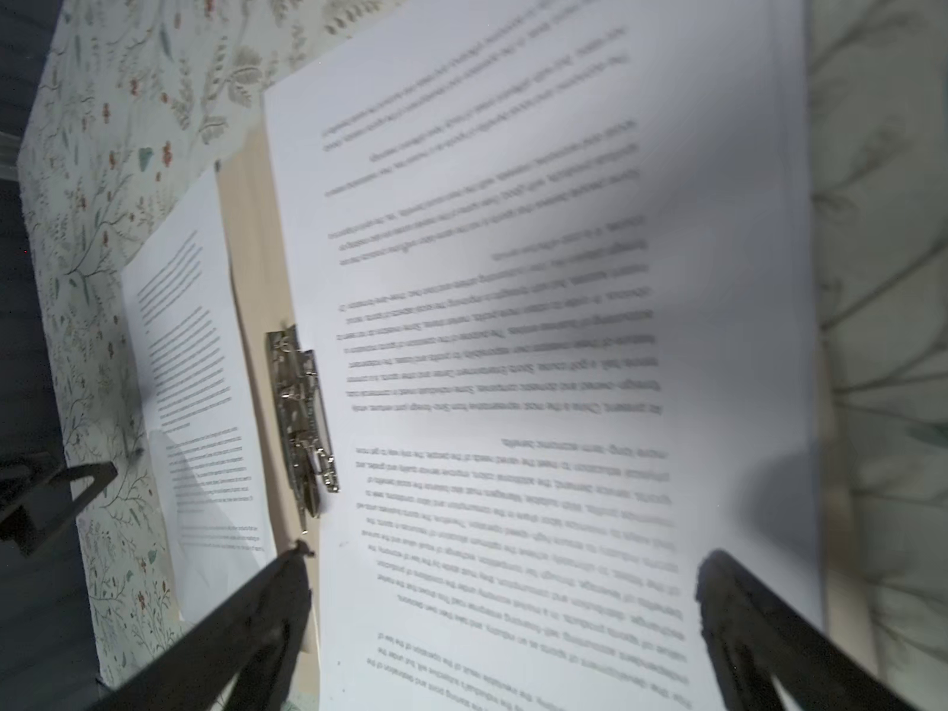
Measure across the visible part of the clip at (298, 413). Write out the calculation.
Real size ≈ 9.7 cm
Endpoints: (282, 330), (319, 513)
Apparent size = √((319 - 282)² + (513 - 330)²) = 187 px
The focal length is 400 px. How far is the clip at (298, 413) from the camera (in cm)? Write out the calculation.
Distance from the camera = focal length × real size / apparent size = 400 × 9.7 / 187 = 20.7 cm
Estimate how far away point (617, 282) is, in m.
0.123
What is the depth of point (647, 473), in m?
0.122
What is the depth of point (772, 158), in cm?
10.0
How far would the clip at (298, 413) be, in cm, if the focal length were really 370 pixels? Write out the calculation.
Distance from the camera = focal length × real size / apparent size = 370 × 9.7 / 187 = 19.2 cm
